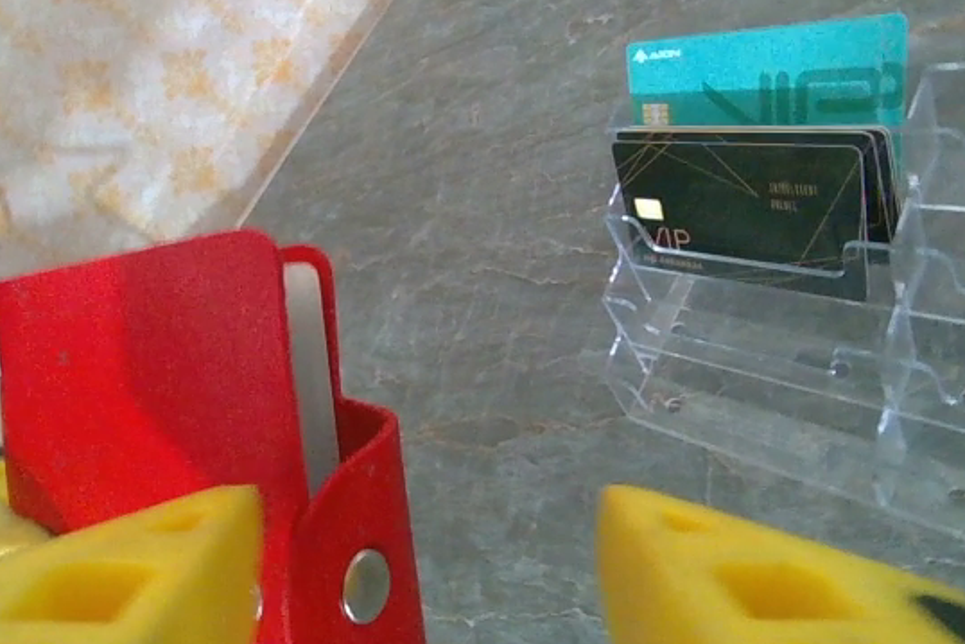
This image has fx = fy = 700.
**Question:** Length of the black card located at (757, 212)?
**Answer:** about 3.3 in

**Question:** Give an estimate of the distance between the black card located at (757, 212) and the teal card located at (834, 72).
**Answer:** about 1.9 in

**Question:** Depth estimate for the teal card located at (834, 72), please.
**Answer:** about 8.4 in

